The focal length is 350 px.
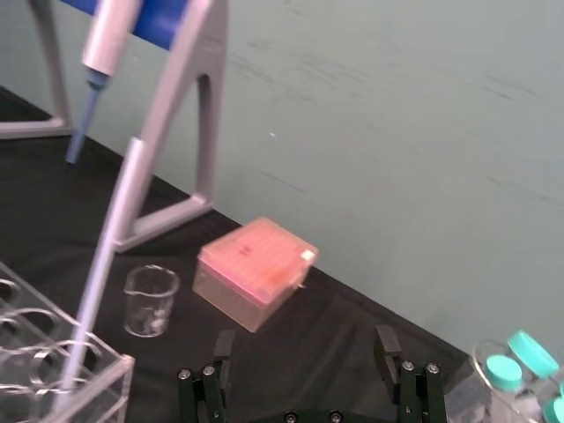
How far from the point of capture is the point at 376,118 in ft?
2.09

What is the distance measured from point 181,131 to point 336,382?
2.205 ft

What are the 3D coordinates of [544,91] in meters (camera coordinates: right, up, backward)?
(0.397, 0.193, -0.527)

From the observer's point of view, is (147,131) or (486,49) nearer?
(147,131)

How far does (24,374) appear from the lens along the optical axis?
234mm

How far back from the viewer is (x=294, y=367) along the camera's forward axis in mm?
316

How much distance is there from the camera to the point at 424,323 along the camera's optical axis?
28.41 inches

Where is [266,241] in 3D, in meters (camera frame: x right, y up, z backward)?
(-0.021, -0.026, -0.383)

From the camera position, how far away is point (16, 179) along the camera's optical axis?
0.41m

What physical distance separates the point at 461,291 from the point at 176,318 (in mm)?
566

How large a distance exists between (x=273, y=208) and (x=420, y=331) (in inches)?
17.56

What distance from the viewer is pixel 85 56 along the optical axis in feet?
1.06

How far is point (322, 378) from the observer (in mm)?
315

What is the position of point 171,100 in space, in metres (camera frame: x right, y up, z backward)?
(-0.107, 0.110, -0.324)

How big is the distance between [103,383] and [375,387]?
24.5cm

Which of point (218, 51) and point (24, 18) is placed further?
point (24, 18)

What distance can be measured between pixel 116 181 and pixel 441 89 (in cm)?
53.6

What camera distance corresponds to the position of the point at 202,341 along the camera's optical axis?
1.007 ft

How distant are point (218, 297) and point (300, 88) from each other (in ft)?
1.58

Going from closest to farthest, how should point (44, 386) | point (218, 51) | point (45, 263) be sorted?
point (44, 386)
point (45, 263)
point (218, 51)

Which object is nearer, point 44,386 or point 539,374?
point 44,386

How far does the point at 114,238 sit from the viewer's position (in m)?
0.20

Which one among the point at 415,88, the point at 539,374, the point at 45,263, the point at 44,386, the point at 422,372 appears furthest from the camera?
the point at 415,88
